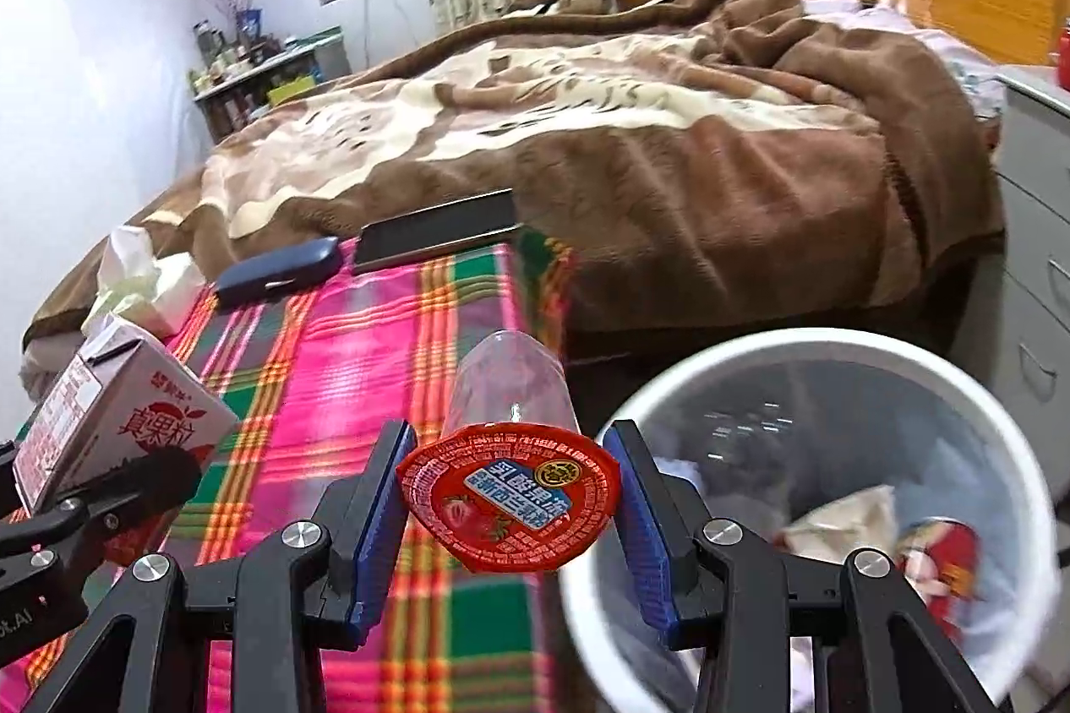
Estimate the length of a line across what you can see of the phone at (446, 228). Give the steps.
Actual span ≈ 15.1 cm
Endpoints: (356, 250), (516, 212)
Apparent span = √((516 - 356)² + (250 - 212)²) = 164 px
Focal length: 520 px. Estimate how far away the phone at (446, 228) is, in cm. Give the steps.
Distance from the camera = focal length × actual span / apparent span = 520 × 15.1 / 164 = 47.9 cm
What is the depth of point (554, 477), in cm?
9.2
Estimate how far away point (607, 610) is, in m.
0.182
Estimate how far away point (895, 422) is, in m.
0.232
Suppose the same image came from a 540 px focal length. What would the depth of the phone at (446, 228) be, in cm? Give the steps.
Distance from the camera = focal length × actual span / apparent span = 540 × 15.1 / 164 = 49.7 cm
